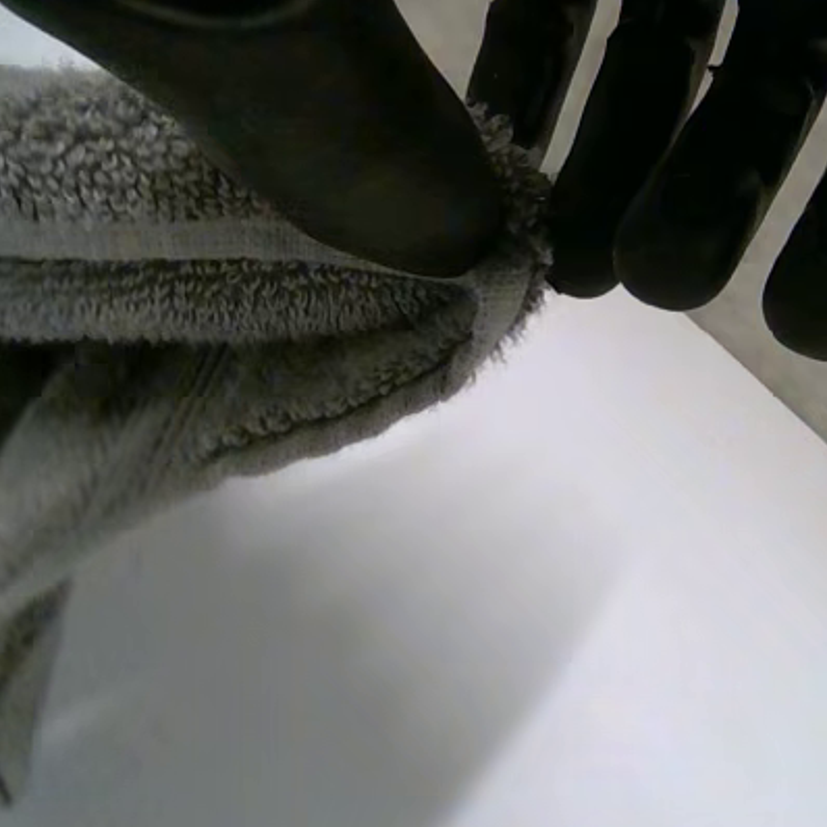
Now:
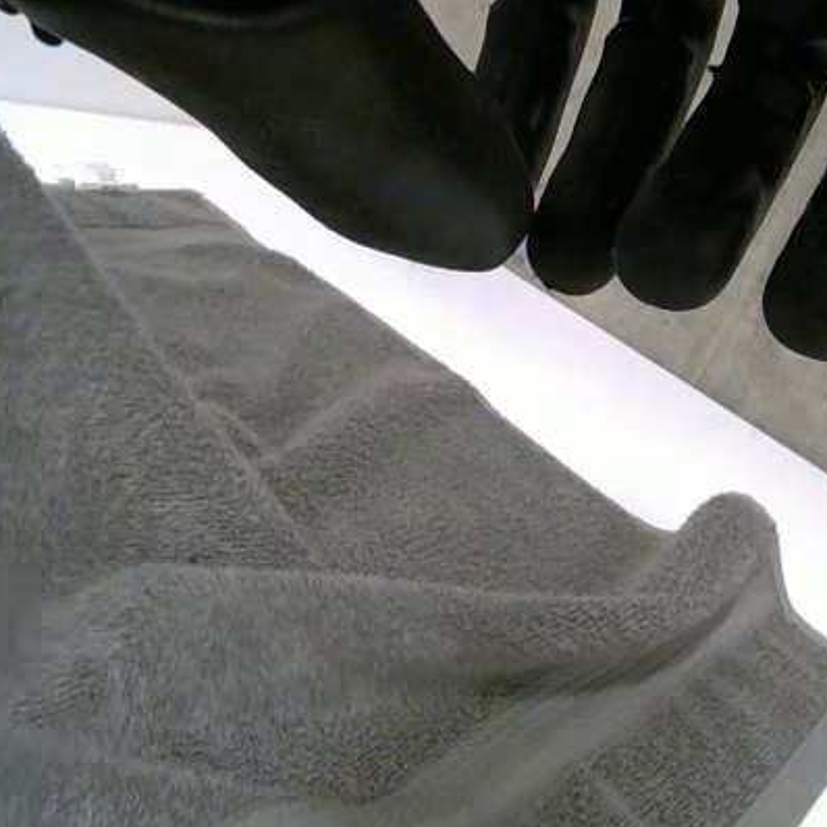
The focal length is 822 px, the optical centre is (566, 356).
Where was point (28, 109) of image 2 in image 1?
out of view
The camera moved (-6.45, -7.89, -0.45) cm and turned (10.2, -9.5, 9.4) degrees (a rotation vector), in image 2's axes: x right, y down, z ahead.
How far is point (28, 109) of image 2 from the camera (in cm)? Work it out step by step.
Same point in image 1: out of view, so can't triangulate
Estimated depth ≈ 70.3 cm
